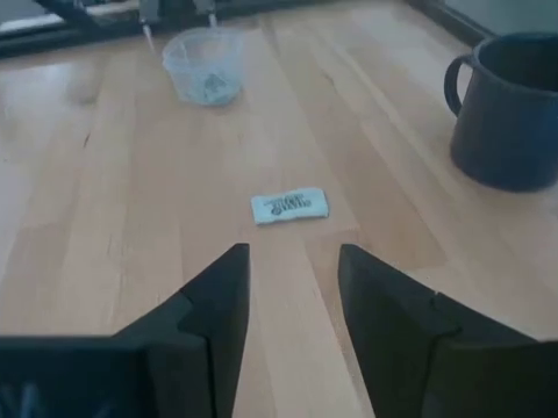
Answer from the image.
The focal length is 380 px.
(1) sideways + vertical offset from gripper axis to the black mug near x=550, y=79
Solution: right: 232 mm / up: 47 mm
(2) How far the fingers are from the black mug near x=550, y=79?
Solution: approximately 333 mm
